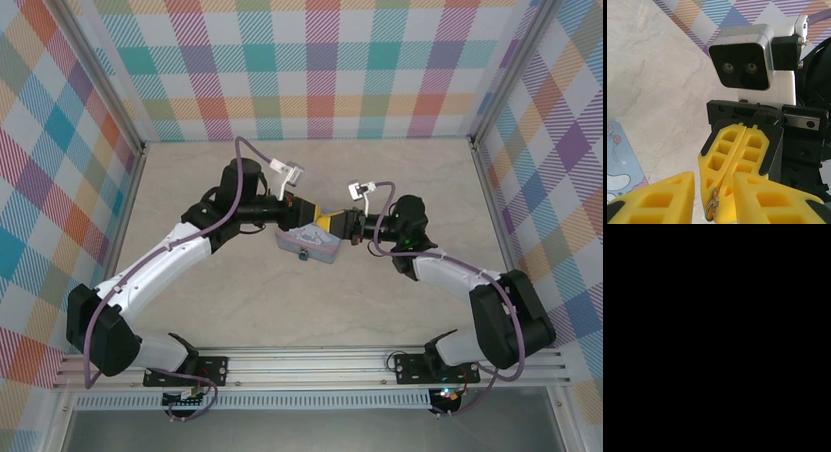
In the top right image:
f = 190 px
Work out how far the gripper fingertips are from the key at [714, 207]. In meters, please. 0.021 m away.
